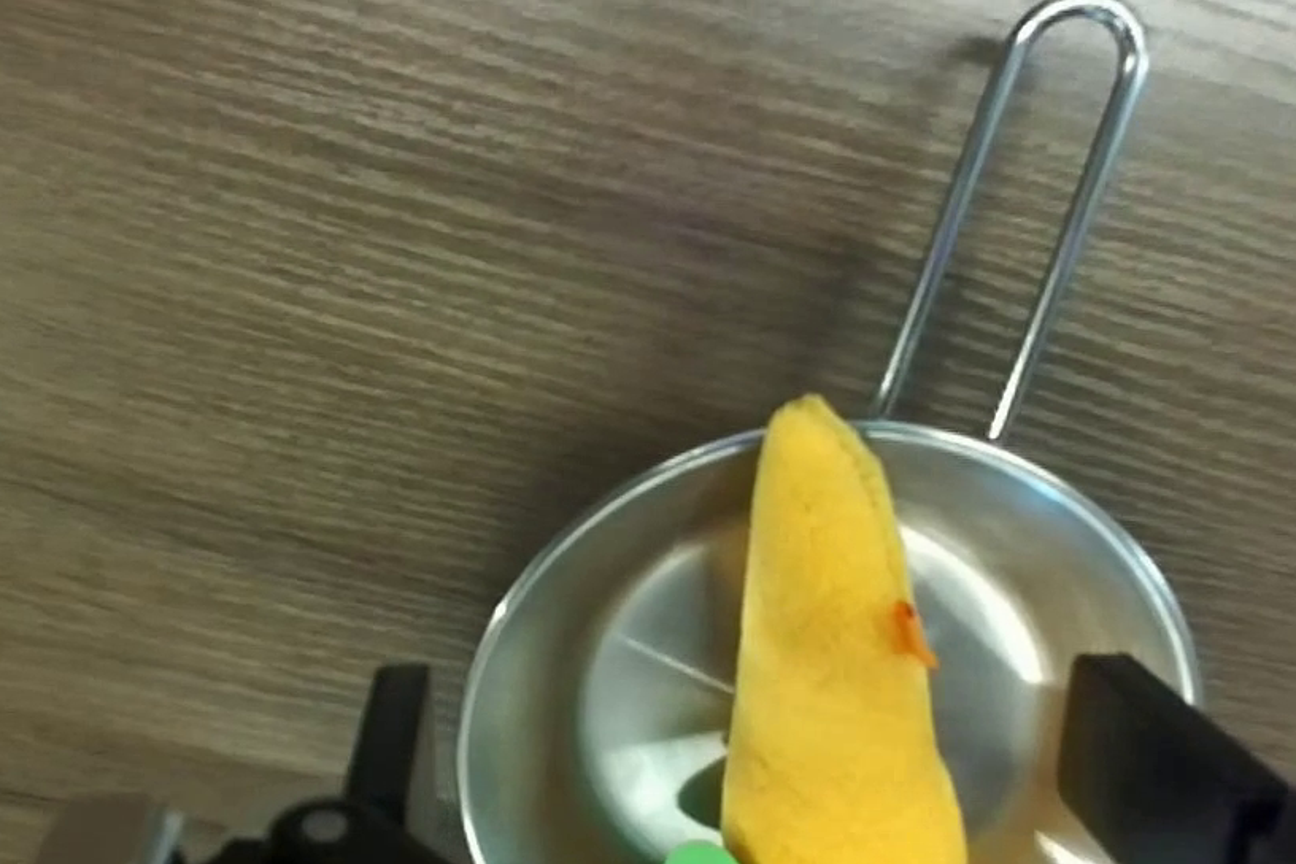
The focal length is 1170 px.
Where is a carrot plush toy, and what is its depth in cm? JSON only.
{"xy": [836, 693], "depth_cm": 20.2}
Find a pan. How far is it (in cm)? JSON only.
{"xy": [551, 669], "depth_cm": 23.4}
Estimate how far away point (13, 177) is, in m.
0.226
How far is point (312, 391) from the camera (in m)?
0.239
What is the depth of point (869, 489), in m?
0.197
